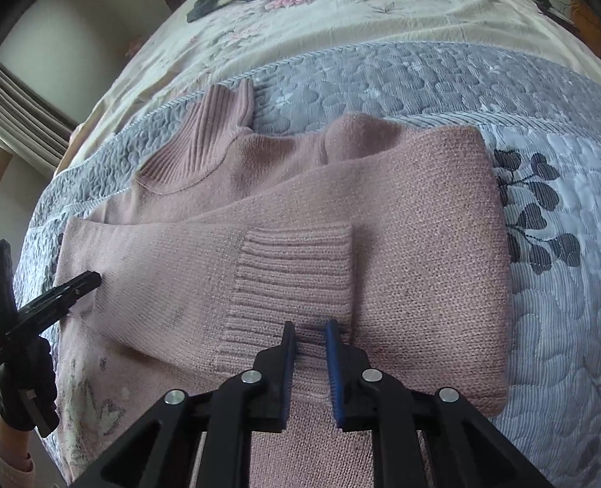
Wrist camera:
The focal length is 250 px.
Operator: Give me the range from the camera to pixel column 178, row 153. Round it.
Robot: 27 cm
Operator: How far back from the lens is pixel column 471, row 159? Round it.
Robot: 10 cm
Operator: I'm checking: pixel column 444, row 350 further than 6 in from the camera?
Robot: no
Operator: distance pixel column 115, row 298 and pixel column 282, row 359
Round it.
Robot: 22 cm
